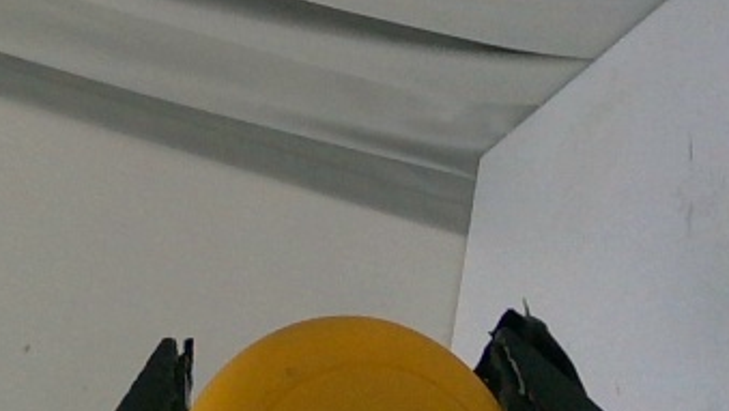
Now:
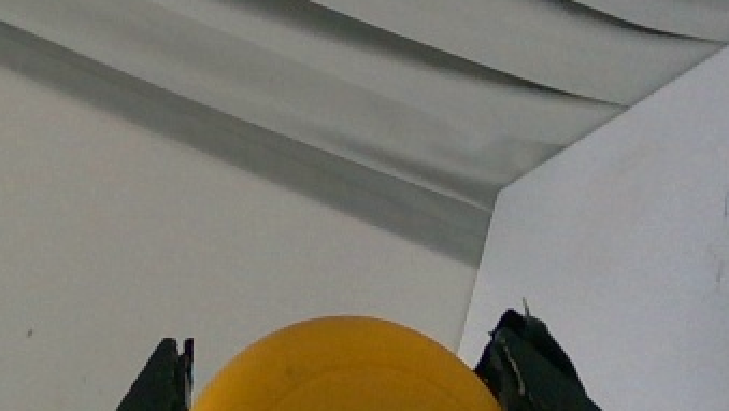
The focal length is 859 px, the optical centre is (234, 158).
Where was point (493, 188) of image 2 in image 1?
[474, 155]
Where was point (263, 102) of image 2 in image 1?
[236, 93]
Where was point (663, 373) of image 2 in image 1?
[646, 321]
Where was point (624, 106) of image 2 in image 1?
[590, 59]
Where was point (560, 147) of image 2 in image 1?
[533, 107]
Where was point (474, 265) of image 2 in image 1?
[462, 233]
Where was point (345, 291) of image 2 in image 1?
[337, 272]
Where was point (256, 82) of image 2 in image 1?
[227, 75]
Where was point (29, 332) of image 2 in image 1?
[28, 345]
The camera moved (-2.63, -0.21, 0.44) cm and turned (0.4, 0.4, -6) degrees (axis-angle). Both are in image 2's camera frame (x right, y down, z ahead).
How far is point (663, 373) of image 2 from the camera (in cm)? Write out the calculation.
In image 1: (646, 321)
Lens distortion: small
With the camera's turn undone = (646, 321) rotated by (-0.4, -0.4, 6) degrees = (620, 368)
Parallax in x = 620 - 663 = -43 px
Pixels from centre = 620 - 234 = 386 px
Depth = (focal length * move right - pixels from centre * move ahead) / parallax = (859 * (-2.63) - 386 * 0.44) / (-43) = (-2259.17 - 169.84) / (-43) = -2429.01 / (-43) = 56.5 cm
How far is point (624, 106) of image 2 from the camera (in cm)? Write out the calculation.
In image 1: (590, 59)
Lens distortion: small
With the camera's turn undone = (590, 59) rotated by (-0.4, -0.4, 6) degrees = (591, 103)
Parallax in x = 591 - 624 = -33 px
Pixels from centre = 591 - 234 = 357 px
Depth = (focal length * move right - pixels from centre * move ahead) / parallax = (859 * (-2.63) - 357 * 0.44) / (-33) = (-2259.17 - 157.08) / (-33) = -2416.25 / (-33) = 73.2 cm
